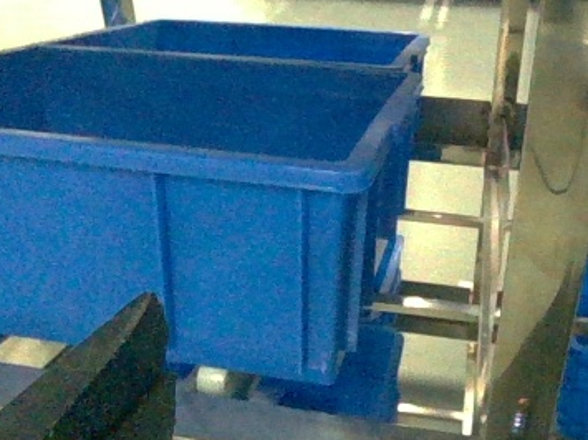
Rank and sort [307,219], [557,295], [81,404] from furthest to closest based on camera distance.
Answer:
1. [307,219]
2. [557,295]
3. [81,404]

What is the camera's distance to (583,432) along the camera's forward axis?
893 mm

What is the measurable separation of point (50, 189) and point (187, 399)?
17.4cm

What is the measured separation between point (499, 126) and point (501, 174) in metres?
0.129

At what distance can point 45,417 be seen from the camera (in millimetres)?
79

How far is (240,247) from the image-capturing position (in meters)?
0.463

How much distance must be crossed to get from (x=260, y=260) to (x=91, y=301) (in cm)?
14.2

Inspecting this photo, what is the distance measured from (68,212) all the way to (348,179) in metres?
0.207

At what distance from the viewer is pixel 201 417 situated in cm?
48.2

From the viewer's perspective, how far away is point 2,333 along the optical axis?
564 millimetres

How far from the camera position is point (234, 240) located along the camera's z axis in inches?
18.16

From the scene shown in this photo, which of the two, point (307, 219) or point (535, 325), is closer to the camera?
point (535, 325)

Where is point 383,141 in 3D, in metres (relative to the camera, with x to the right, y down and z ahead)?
(0.063, -0.056, 0.469)

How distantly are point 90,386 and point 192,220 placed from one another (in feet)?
1.254

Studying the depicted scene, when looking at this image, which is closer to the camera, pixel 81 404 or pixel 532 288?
pixel 81 404

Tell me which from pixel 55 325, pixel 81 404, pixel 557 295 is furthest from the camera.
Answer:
pixel 55 325

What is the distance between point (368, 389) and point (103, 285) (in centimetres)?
55.5

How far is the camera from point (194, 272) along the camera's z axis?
1.584 feet

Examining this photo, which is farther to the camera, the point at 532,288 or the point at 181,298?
the point at 181,298

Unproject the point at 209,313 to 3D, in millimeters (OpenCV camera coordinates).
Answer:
(-58, 66, 495)

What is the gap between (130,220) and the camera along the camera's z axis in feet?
1.569

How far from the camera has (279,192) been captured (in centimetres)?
43.3

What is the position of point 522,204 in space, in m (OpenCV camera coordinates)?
(0.105, -0.007, 0.299)
